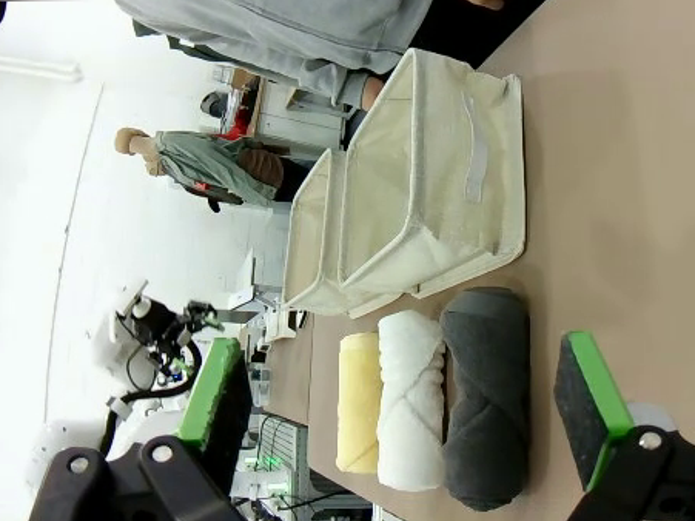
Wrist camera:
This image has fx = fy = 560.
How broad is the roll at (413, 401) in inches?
I'd put it at 2.9 in.

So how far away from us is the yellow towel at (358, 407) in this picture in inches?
It's about 31.0 in away.

